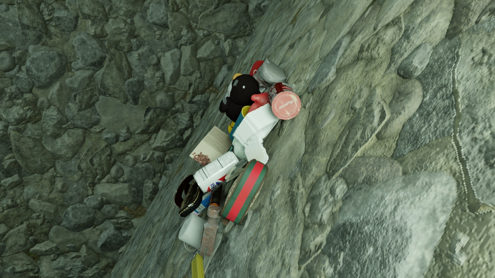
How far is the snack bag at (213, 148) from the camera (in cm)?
127.7
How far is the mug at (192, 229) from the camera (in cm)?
100.8
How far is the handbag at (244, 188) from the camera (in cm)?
84.0
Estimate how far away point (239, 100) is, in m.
1.105
